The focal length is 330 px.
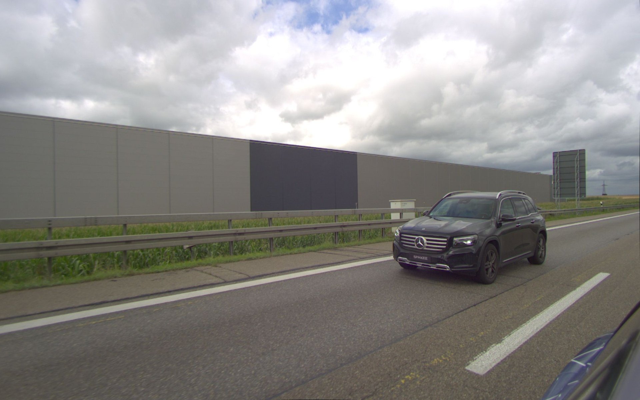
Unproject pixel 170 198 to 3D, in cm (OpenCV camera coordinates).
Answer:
(-2378, 32, 5420)

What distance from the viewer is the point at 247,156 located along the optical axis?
63126 mm

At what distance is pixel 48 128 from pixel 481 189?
179 feet

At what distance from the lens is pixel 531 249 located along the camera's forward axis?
23.9ft

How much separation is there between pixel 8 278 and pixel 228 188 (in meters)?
50.0

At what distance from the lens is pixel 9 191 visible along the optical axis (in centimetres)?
4202

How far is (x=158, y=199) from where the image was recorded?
174 feet

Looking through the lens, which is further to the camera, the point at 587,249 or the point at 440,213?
the point at 587,249

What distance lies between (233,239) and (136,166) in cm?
4984

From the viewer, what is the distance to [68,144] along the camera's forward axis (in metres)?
45.9

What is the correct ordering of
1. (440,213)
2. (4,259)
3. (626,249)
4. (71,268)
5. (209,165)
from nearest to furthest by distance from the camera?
1. (4,259)
2. (440,213)
3. (626,249)
4. (71,268)
5. (209,165)

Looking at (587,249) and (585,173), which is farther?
(585,173)

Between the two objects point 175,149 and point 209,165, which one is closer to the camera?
point 175,149

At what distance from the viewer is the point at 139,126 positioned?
169ft

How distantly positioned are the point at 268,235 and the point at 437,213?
4.56 m

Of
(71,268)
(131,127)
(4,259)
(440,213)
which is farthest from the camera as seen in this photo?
(131,127)

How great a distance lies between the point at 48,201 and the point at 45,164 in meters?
4.74

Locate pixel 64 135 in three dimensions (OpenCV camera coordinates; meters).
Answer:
(-34.62, -8.08, 45.66)

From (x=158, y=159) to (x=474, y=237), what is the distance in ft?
182

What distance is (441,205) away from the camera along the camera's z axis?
7818 millimetres

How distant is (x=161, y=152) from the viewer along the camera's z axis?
53426 millimetres

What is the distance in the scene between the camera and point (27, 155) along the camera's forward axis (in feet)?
142

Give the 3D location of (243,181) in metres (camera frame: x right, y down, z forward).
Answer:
(-13.65, -2.60, 62.50)
